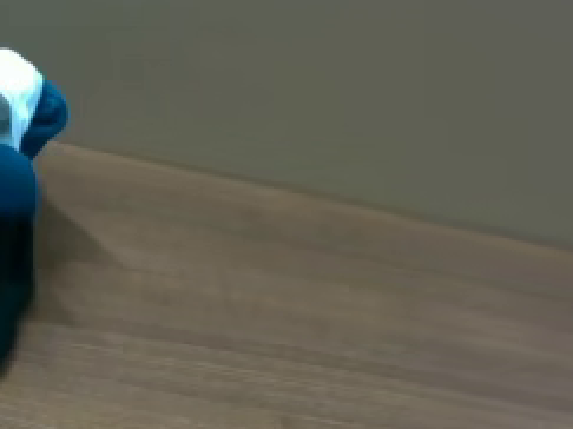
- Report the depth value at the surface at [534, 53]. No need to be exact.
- 614 mm
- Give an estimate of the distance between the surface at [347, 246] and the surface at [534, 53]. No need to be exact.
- 197 mm
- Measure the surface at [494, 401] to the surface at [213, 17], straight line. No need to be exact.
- 324 mm
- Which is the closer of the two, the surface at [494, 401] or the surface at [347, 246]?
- the surface at [494, 401]
